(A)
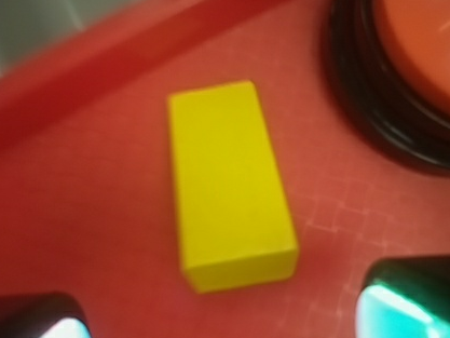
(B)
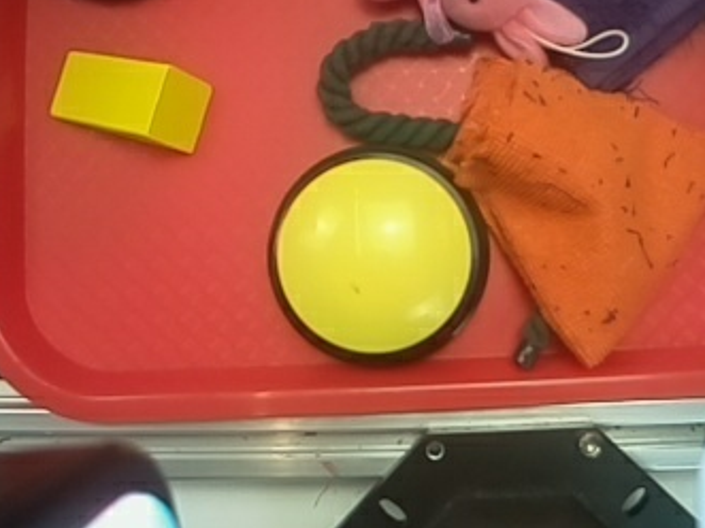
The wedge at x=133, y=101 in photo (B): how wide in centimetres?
Probably around 3.1 centimeters.
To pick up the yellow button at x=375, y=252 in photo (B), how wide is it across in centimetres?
Looks like 8.2 centimeters.
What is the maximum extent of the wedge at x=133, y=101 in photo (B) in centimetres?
It's 6.5 centimeters long.
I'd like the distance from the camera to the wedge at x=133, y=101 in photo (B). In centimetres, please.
The wedge at x=133, y=101 in photo (B) sits about 27.0 centimeters away.
